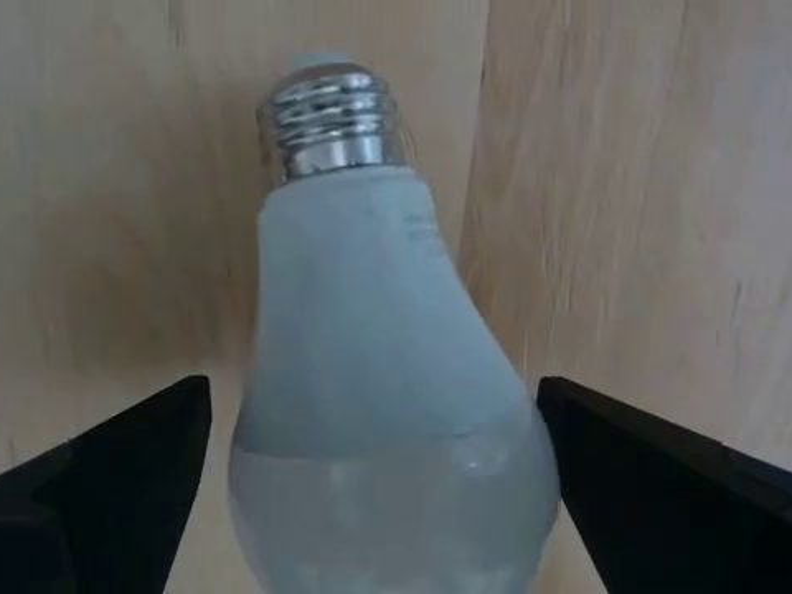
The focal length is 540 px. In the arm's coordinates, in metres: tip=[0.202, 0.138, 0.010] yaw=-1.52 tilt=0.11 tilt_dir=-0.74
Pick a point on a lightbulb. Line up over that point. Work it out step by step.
Lightbulb: pixel (380, 380)
Spot straight below the gripper: (375, 391)
Error right in the picture: about -0.005 m
Error up in the picture: about 0.015 m
Picture right, in the arm's axes = (cos(yaw), sin(yaw)) = (cos(-1.52), sin(-1.52)) = (0.051, -0.999)
Picture up, in the arm's axes = (-sin(yaw), cos(yaw)) = (0.999, 0.051)
Move = error right * picture right + error up * picture up = -0.005 * (0.051, -0.999) + 0.015 * (0.999, 0.051) = (0.015, 0.006) m
Target = tip + move = (0.202, 0.138) + (0.015, 0.006) = (0.217, 0.144) m
Length of the move = sqrt(0.015^2 + 0.006^2) = 0.016 m
Already lined up (within 0.02 m)? 0.016 < 0.02, so yes
